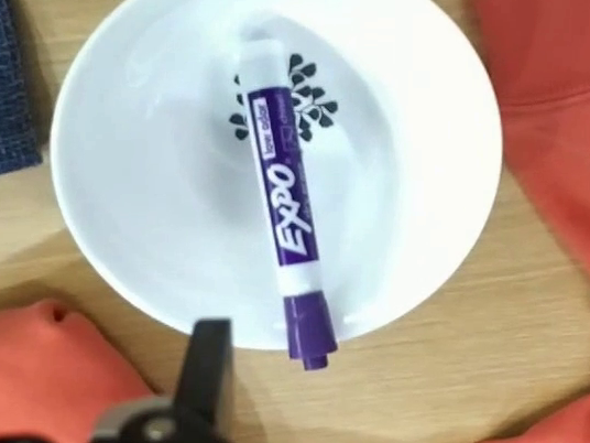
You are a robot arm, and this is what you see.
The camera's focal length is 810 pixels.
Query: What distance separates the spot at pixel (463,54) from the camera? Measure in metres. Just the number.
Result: 0.247
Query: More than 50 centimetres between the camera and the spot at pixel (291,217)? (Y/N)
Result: N.
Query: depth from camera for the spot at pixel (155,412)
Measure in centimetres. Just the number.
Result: 11.6
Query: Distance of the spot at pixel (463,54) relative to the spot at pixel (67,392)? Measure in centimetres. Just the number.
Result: 22.3
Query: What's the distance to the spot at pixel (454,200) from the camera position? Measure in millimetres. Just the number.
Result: 290
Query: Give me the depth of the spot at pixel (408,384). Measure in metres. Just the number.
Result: 0.401
